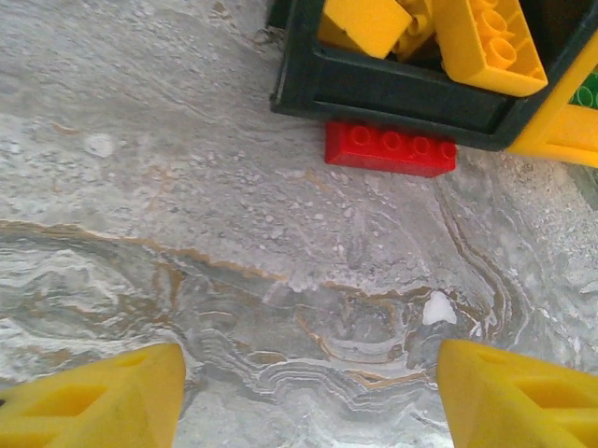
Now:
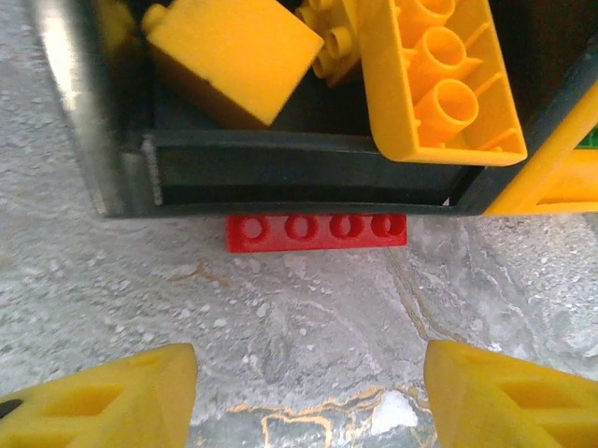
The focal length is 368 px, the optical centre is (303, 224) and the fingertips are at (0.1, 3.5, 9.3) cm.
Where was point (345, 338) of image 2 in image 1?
[405, 244]
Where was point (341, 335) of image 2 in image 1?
[402, 241]
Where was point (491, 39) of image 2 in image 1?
[522, 20]
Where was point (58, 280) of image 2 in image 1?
[212, 167]
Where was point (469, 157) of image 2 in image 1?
[514, 81]
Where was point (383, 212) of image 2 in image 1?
[444, 135]
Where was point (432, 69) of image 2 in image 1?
[487, 31]
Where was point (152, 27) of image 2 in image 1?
out of view
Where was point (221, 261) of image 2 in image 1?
[322, 171]
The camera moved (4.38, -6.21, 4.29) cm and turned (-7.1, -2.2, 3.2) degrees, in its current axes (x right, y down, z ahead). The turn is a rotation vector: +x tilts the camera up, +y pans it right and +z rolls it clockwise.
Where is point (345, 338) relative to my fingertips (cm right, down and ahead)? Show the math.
Match in image 1: (405, 244)
Lens distortion: small
Without the rotation = (405, 244) rotated by (7.1, 2.2, -3.2) degrees = (420, 192)
Parallax in y = 192 - 338 = -146 px
Pixels from centre = 192 - 224 = -32 px
Depth = (focal length * move down - pixels from centre * move ahead) / parallax = (368 * (-6.21) - (-32) * 4.29) / (-146) = (-2285.28 - (-137.28)) / (-146) = -2148 / (-146) = 14.7 cm
Right of the camera = (x - centre x) * depth / focal length = (345 - 303) * 14.7 / 368 = 1.7 cm
Down from the camera = (y - centre y) * depth / focal length = (338 - 224) * 14.7 / 368 = 4.6 cm
Offset = (right, down, depth) - fingertips = (1.7, 4.6, 14.7) - (0.1, 3.5, 9.3) = (1.6, 1.1, 5.4) cm
If I closed now, would that point be between the fingertips? no
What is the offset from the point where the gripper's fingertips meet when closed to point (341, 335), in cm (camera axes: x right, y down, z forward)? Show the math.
Match in image 1: (402, 241)
Lens distortion: small
Without the rotation = (402, 241) rotated by (7.1, 2.2, -3.2) degrees = (417, 189)
Parallax in y = 189 - 335 = -146 px
Pixels from centre = 189 - 224 = -35 px
Depth = (focal length * move down - pixels from centre * move ahead) / parallax = (368 * (-6.21) - (-35) * 4.29) / (-146) = (-2285.28 - (-150.15)) / (-146) = -2135.13 / (-146) = 14.6 cm
Right of the camera = (x - centre x) * depth / focal length = (341 - 303) * 14.6 / 368 = 1.5 cm
Down from the camera = (y - centre y) * depth / focal length = (335 - 224) * 14.6 / 368 = 4.4 cm
Offset = (right, down, depth) - fingertips = (1.5, 4.4, 14.6) - (0.1, 3.5, 9.3) = (1.4, 0.9, 5.3) cm
If I closed now, would that point be between the fingertips? no
